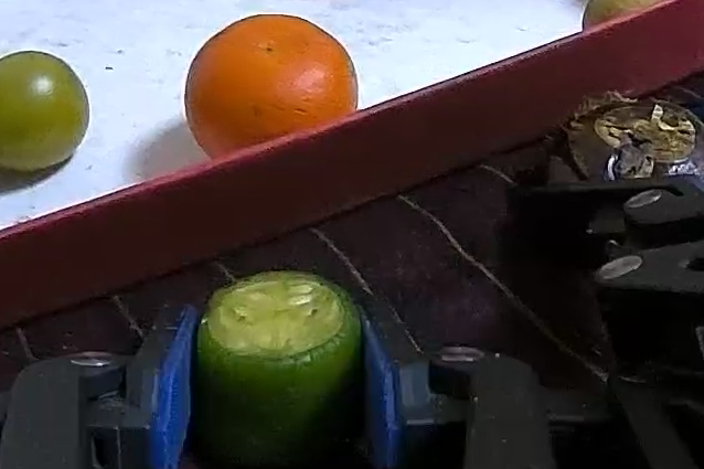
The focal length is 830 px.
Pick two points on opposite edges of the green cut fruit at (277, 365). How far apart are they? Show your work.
True size ≈ 3.5 cm
Edge pixels: (277, 272), (277, 466)
Size in the image = 466 - 272 = 194 px
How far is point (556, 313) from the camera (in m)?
0.168
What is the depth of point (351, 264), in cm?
18.7
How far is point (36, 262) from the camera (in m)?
0.168
